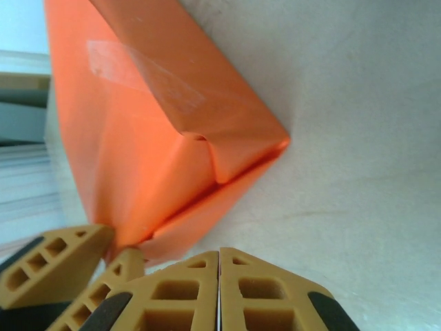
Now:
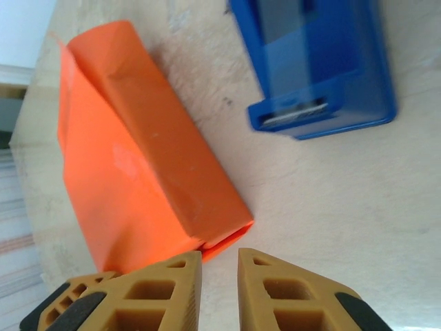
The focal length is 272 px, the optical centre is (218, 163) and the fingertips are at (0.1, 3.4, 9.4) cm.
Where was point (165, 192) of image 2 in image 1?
[148, 79]
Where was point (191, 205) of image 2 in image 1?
[186, 96]
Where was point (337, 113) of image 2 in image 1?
out of view
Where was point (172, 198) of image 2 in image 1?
[159, 87]
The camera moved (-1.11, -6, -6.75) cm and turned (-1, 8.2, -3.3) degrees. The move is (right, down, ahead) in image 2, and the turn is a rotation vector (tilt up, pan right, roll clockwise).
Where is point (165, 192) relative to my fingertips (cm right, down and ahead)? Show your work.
Match in image 1: (148, 79)
Lens distortion: small
With the camera's turn undone = (148, 79) rotated by (1, -8.2, 3.3) degrees = (110, 64)
Parallax in y = 64 - 192 = -128 px
Pixels from centre = 64 - 163 = -99 px
Depth = (focal length * move down - pixels from centre * move ahead) / parallax = (272 * (-6) - (-99) * (-6.75)) / (-128) = (-1632 - 668.25) / (-128) = -2300.25 / (-128) = 18.0 cm
Right of the camera = (x - centre x) * depth / focal length = (165 - 218) * 18.0 / 272 = -3.5 cm
Down from the camera = (y - centre y) * depth / focal length = (192 - 163) * 18.0 / 272 = 1.9 cm
Offset = (right, down, depth) - fingertips = (-3.5, 1.9, 18.0) - (0.1, 3.4, 9.4) = (-3.6, -1.5, 8.6) cm
Between the fingers? no
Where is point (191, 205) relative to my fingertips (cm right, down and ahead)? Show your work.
Match in image 1: (186, 96)
Lens distortion: small
With the camera's turn undone = (186, 96) rotated by (1, -8.2, 3.3) degrees = (150, 86)
Parallax in y = 86 - 205 = -119 px
Pixels from centre = 86 - 163 = -77 px
Depth = (focal length * move down - pixels from centre * move ahead) / parallax = (272 * (-6) - (-77) * (-6.75)) / (-119) = (-1632 - 519.75) / (-119) = -2151.75 / (-119) = 18.1 cm
Right of the camera = (x - centre x) * depth / focal length = (191 - 218) * 18.1 / 272 = -1.8 cm
Down from the camera = (y - centre y) * depth / focal length = (205 - 163) * 18.1 / 272 = 2.8 cm
Offset = (right, down, depth) - fingertips = (-1.8, 2.8, 18.1) - (0.1, 3.4, 9.4) = (-1.9, -0.6, 8.7) cm
Between the fingers? no
